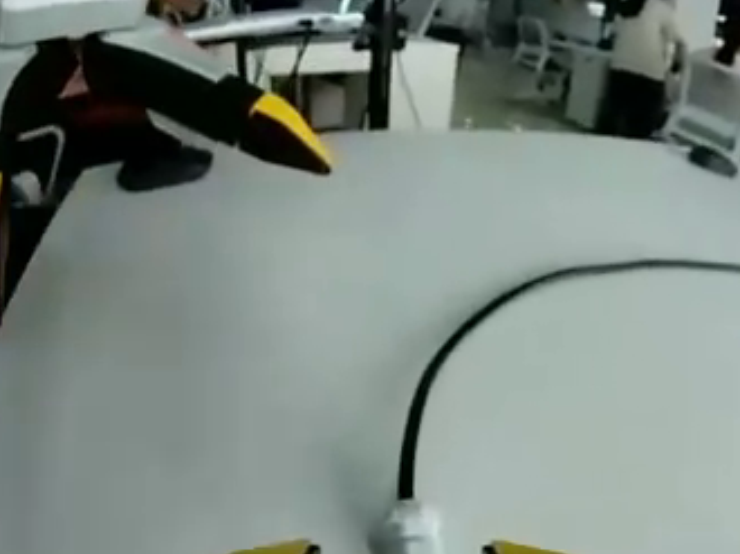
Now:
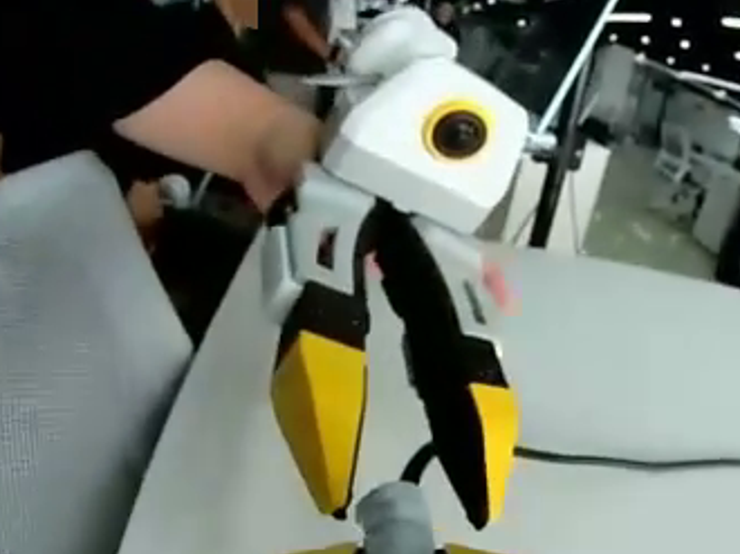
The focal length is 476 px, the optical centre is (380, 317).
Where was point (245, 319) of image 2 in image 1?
[53, 271]
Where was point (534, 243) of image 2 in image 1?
[373, 128]
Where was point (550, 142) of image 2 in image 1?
[357, 19]
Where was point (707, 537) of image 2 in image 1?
[619, 381]
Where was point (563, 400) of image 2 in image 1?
[405, 264]
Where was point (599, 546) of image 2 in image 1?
[473, 416]
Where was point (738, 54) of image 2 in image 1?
out of view
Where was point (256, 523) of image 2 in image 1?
[56, 475]
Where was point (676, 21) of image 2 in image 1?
out of view
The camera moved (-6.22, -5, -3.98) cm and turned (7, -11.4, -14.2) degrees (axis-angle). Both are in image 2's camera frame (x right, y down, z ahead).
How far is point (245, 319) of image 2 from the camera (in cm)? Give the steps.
Same point in image 1: (53, 271)
Lens distortion: too large to triangulate
Estimated depth ~ 39.0 cm
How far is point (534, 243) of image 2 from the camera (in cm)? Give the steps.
Same point in image 1: (373, 128)
Lens distortion: too large to triangulate
Estimated depth ~ 75.3 cm
